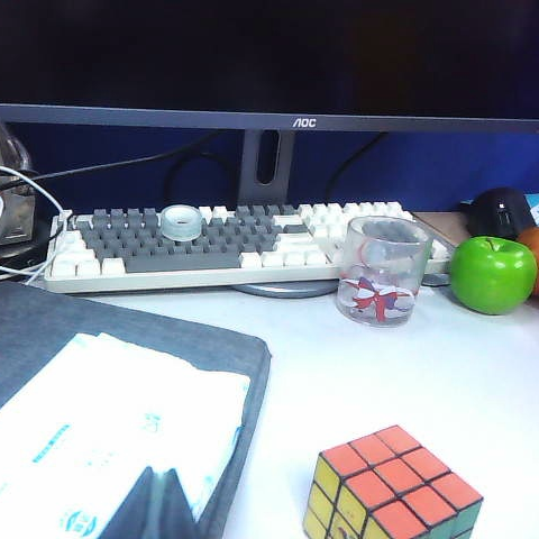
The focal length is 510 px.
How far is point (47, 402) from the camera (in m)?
0.273
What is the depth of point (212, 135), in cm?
64.1
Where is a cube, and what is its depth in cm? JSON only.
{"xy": [381, 487], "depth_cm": 24.4}
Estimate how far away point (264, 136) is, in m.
0.615
